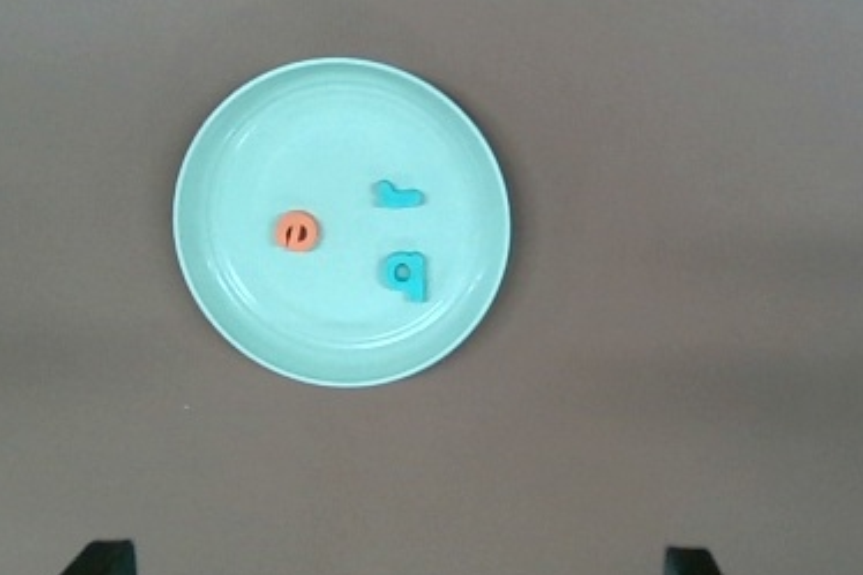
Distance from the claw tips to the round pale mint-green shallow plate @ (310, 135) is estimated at 40 cm.
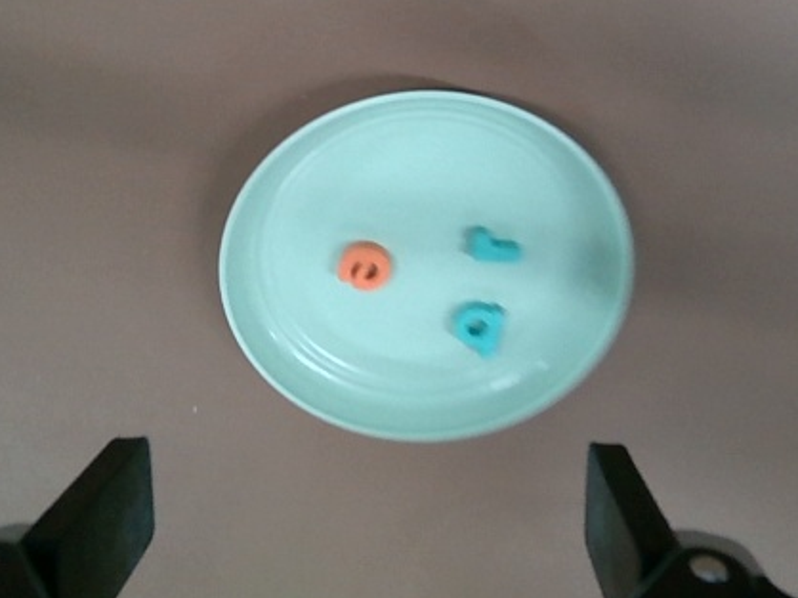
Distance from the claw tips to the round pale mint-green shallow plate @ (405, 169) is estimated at 20 cm.
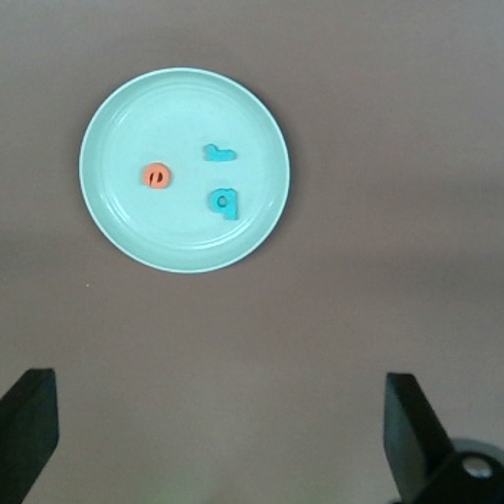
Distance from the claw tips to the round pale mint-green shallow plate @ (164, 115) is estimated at 40 cm.
